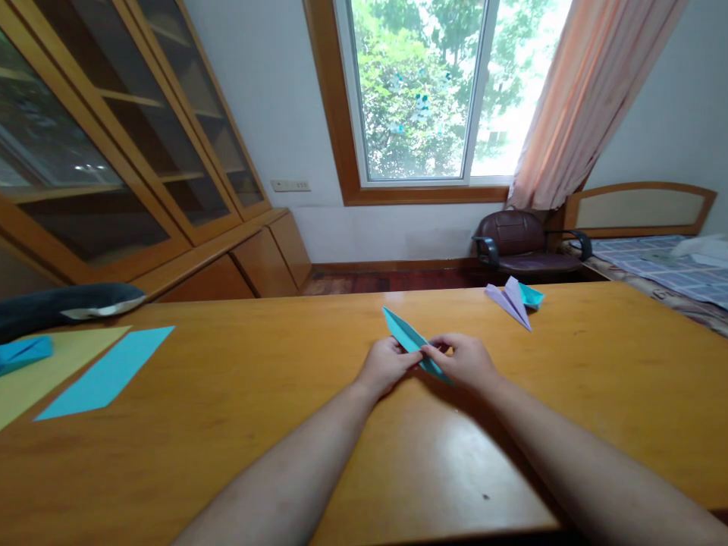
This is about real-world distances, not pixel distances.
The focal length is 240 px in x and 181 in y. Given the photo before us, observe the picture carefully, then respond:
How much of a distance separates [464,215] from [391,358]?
5.596ft

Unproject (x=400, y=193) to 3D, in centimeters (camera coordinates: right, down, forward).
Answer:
(25.9, -74.0, 163.6)

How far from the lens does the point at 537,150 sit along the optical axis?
1259 millimetres

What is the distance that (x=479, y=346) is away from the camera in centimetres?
31.9

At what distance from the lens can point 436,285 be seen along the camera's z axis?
1784 mm

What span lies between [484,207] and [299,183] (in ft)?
4.329

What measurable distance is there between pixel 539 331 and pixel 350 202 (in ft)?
5.113

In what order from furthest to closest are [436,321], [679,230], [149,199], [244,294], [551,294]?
[679,230] > [244,294] > [149,199] > [551,294] > [436,321]

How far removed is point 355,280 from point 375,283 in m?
0.177

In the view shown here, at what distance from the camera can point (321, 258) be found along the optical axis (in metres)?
2.115

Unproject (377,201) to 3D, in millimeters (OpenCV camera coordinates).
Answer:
(102, -678, 1691)

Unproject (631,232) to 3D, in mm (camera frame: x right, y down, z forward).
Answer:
(1913, -387, 1396)

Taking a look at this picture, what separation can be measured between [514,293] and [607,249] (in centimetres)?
148.1

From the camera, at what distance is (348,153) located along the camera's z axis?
4.836 feet

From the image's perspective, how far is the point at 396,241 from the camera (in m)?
1.899

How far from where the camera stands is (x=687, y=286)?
88.3 cm

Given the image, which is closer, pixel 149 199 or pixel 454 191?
pixel 149 199

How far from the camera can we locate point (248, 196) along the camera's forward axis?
5.598 feet

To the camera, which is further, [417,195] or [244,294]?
[417,195]

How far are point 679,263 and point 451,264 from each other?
1.371m

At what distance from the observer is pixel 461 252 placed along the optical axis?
6.152ft

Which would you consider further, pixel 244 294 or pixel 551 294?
pixel 244 294

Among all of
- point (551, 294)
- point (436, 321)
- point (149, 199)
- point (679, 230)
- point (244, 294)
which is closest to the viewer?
point (436, 321)
